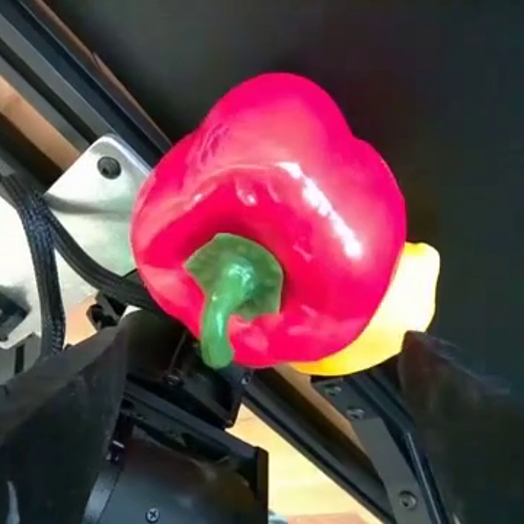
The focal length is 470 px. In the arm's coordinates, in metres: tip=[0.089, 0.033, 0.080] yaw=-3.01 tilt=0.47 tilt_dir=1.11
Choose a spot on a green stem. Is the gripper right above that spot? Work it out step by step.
Green stem: pixel (229, 297)
Spot straight below the gripper: (307, 155)
Gap right in the image ≈ -0.008 m
Gap up in the image ≈ 0.005 m, after correcting for the viewing angle (in raw pixels, the point is below the landing spot)
Image right, in the arm's axes = (cos(yaw), sin(yaw)) = (cos(-3.01), sin(-3.01)) = (-0.991, -0.131)
Image up, in the arm's axes = (-sin(yaw), cos(yaw)) = (0.131, -0.991)
Move = gap right × image right + gap up × image up = -0.008 × (-0.991, -0.131) + 0.005 × (0.131, -0.991) = (0.009, -0.004) m
New position = tip + move = (0.089, 0.033) + (0.009, -0.004) = (0.098, 0.029) m
Distance to move = √(0.009² + (-0.004)²) = 0.010 m
Lined up (within 0.02 m)? 0.010 < 0.02, so yes
